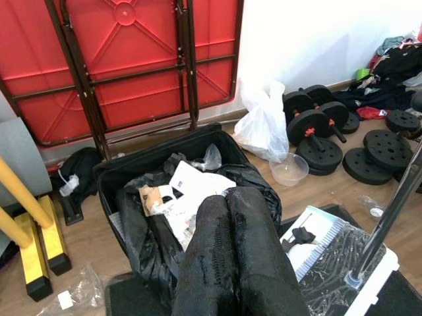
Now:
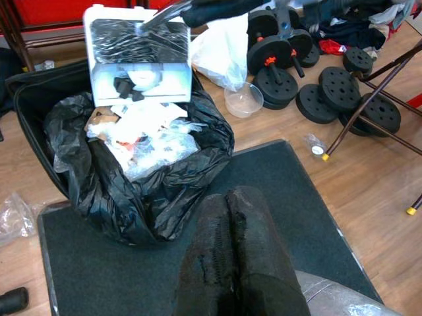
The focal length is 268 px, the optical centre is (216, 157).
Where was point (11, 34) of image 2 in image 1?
[98, 136]
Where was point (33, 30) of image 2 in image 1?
[112, 131]
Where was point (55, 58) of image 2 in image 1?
[125, 150]
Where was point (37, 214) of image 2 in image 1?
[105, 285]
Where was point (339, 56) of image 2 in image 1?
[380, 120]
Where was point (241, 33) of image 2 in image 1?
[277, 111]
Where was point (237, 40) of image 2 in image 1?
[275, 118]
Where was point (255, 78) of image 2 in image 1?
[297, 148]
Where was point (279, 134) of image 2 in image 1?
[331, 199]
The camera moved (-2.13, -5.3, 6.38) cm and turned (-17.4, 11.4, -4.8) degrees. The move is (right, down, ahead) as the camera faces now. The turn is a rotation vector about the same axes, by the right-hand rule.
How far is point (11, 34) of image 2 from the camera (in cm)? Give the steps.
In image 1: (98, 136)
Lens distortion: small
Without the rotation = (98, 136) rotated by (17.4, -11.4, 4.8) degrees = (19, 26)
Disparity in x = 19 - 11 = 8 px, too small to triangulate
Depth ≈ 76.6 cm
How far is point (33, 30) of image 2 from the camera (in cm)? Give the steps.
In image 1: (112, 131)
Lens distortion: small
Without the rotation = (112, 131) rotated by (17.4, -11.4, 4.8) degrees = (38, 22)
Disparity in y = 22 - 30 = -8 px, too small to triangulate
Depth ≈ 81.8 cm
